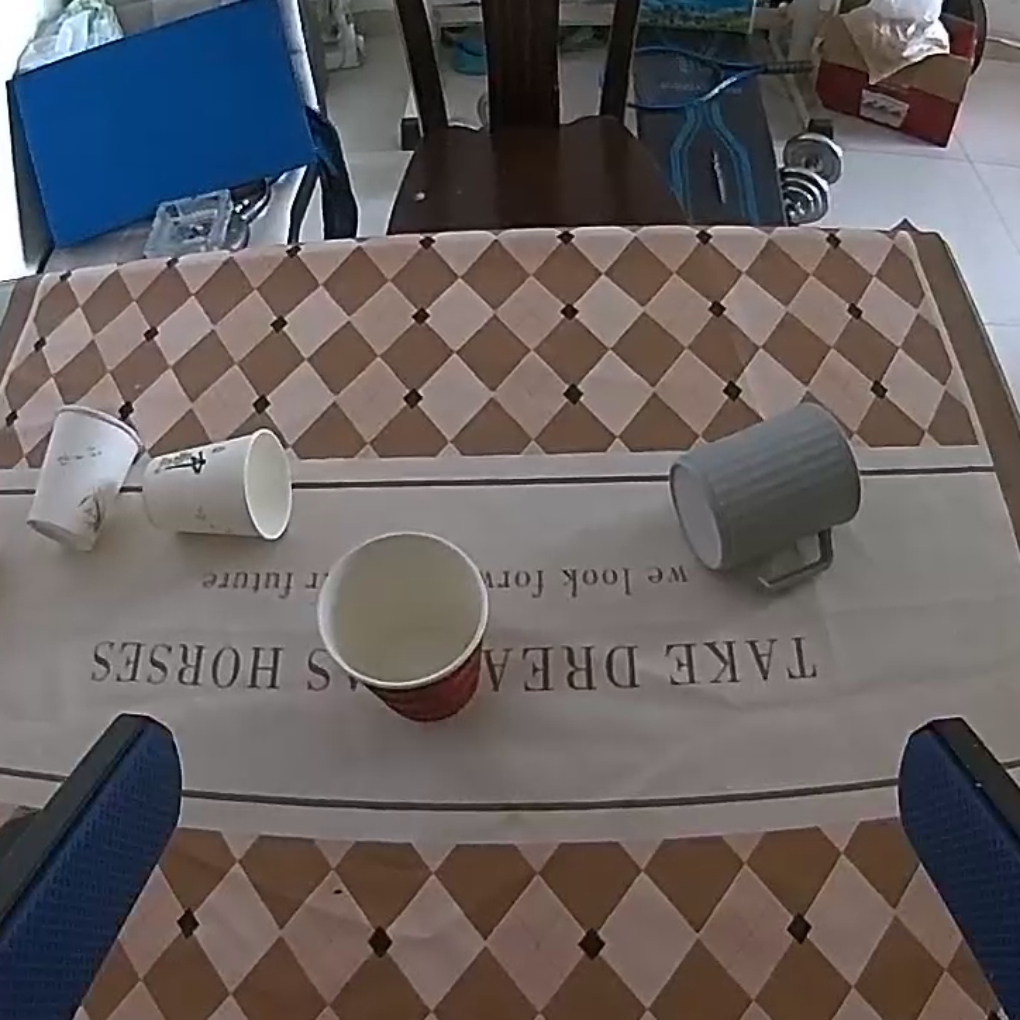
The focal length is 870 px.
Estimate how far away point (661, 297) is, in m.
0.71
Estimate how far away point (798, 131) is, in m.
2.00
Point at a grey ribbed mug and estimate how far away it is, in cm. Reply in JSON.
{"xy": [767, 493], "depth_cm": 52.2}
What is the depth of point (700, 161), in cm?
174.5
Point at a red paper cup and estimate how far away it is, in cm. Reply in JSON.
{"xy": [406, 602], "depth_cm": 48.9}
